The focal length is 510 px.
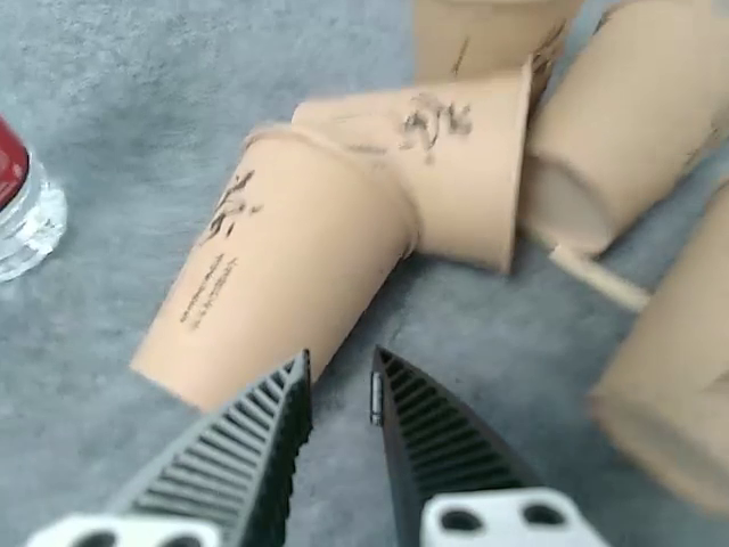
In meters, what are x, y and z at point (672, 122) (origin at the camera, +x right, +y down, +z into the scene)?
(0.106, -0.052, 0.176)

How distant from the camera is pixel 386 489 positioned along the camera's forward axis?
0.528 feet

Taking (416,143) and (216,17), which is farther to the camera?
(216,17)

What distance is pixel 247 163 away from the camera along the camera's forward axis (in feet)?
0.534

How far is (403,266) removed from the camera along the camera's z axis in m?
0.203

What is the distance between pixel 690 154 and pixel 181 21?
0.893 feet

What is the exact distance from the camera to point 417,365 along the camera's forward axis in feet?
0.595

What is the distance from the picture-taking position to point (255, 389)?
0.109m

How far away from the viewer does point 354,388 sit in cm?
17.8

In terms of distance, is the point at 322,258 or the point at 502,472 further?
the point at 322,258

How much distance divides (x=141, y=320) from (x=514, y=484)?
0.159 meters

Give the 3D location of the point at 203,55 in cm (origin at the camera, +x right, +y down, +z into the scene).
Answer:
(-8.6, -11.9, 28.2)

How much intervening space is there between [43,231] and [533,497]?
21.0 centimetres

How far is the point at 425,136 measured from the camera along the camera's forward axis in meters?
0.169

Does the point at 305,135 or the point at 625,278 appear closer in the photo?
the point at 305,135

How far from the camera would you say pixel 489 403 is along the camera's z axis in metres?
0.173

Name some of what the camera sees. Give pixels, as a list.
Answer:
- red cap (8, 166)

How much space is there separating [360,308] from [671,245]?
12.4cm
